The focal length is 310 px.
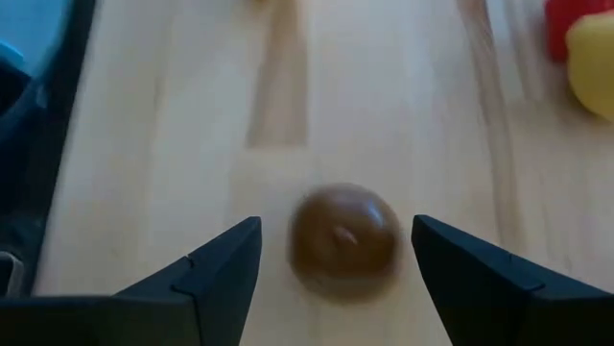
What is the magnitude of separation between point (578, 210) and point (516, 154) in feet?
0.111

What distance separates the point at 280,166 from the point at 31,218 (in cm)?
13.1

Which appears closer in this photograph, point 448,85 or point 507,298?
point 507,298

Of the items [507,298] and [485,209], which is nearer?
[507,298]

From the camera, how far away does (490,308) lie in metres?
0.067

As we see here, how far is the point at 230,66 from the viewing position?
174mm

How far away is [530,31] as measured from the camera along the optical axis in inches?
6.22

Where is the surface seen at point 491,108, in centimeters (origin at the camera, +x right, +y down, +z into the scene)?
(8.6, -3.1, 14.9)

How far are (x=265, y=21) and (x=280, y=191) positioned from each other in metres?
0.102

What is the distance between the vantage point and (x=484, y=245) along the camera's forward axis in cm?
7.9

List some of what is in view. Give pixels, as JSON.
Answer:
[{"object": "brown toy fruit", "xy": [343, 236]}]

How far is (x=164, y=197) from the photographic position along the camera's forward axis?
157mm

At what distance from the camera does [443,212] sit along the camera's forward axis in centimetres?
13.9

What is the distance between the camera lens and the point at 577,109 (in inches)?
5.67

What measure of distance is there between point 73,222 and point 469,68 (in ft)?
0.717

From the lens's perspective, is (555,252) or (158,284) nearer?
(158,284)

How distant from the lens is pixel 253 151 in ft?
0.519

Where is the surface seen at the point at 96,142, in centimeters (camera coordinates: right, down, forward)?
(-12.1, -1.7, 17.2)
